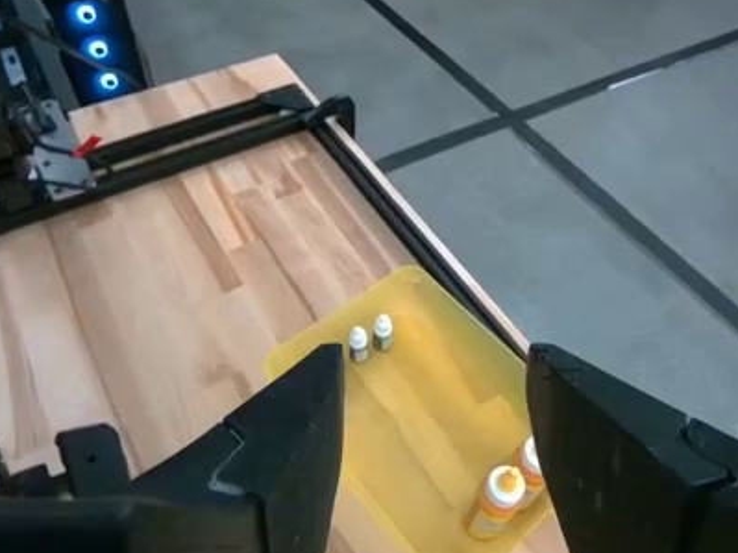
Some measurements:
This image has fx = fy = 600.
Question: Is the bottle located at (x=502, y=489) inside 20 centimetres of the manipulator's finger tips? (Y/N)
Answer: N

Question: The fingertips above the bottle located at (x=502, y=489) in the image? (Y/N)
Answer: Y

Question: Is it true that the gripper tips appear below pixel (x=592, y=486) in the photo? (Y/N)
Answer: N

